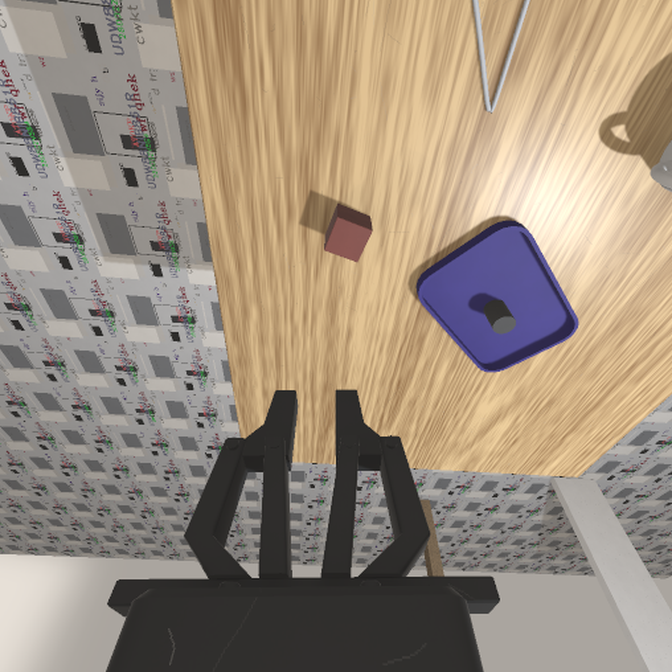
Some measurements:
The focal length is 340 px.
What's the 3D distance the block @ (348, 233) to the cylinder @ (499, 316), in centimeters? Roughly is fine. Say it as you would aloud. twenty-two centimetres
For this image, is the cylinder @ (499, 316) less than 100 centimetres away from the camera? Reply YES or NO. YES
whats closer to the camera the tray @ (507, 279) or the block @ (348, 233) the block
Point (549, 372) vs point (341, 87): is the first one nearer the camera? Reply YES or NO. NO
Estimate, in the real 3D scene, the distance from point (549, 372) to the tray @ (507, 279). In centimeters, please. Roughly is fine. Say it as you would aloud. twenty-one centimetres
